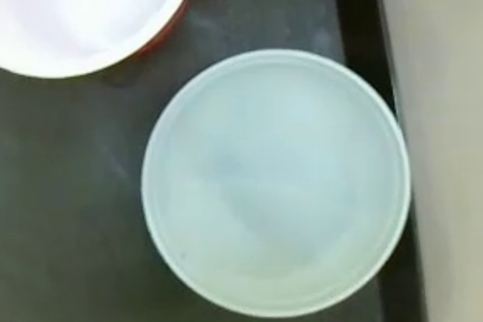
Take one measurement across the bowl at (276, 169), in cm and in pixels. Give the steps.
Real span ≈ 12.2 cm
Opposite edges: (275, 50), (275, 316)
Span in the image = 316 - 50 = 266 px
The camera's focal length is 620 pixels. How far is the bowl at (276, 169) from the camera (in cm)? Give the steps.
Distance from the camera = focal length · real span / span in the image = 620 · 12.2 / 266 = 28.4 cm
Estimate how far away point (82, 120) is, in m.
0.300
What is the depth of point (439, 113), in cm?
32.1
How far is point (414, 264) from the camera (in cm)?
31.4
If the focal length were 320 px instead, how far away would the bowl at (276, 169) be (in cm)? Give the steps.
Distance from the camera = focal length · real span / span in the image = 320 · 12.2 / 266 = 14.7 cm
